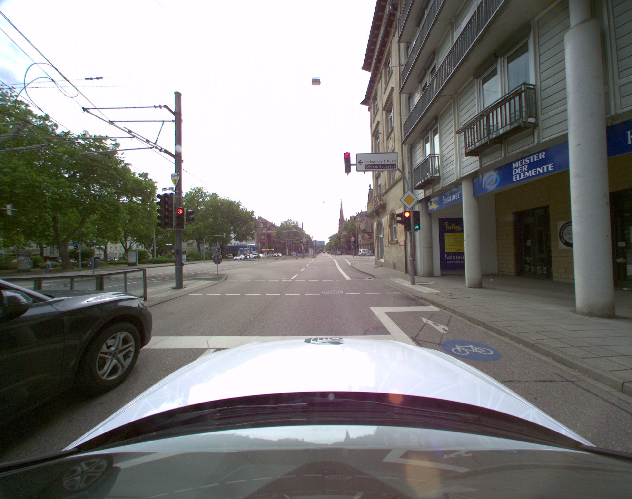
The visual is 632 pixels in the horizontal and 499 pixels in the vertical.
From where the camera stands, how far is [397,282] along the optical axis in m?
10.5

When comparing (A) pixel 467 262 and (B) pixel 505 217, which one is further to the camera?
(B) pixel 505 217

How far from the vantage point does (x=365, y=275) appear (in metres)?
14.4

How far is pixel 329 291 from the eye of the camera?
8599 millimetres

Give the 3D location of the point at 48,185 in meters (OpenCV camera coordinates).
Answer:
(-26.87, -6.16, 23.36)

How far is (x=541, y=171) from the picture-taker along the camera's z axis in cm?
598

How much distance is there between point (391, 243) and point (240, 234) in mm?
66633

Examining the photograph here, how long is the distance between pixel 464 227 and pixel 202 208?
7268 centimetres

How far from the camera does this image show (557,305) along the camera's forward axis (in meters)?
5.46

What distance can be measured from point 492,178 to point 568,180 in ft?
8.32

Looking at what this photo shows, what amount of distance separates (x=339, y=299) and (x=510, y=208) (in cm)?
995

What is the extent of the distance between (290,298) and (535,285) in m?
8.47

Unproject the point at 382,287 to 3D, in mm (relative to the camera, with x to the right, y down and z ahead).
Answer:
(2458, 1527, 9334)

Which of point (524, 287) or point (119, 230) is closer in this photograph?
point (524, 287)

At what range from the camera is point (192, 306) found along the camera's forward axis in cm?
653

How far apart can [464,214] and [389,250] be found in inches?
338

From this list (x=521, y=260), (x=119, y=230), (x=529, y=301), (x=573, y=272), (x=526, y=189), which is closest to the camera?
(x=573, y=272)

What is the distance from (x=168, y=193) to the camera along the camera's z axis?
9129 millimetres

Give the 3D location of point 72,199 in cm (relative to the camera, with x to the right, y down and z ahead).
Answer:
(-2784, -535, 2658)

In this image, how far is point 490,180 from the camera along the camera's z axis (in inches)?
293

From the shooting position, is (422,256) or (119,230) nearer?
(422,256)

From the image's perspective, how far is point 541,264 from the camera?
405 inches

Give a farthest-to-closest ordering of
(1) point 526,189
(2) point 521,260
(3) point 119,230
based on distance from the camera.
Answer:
(3) point 119,230 > (2) point 521,260 > (1) point 526,189
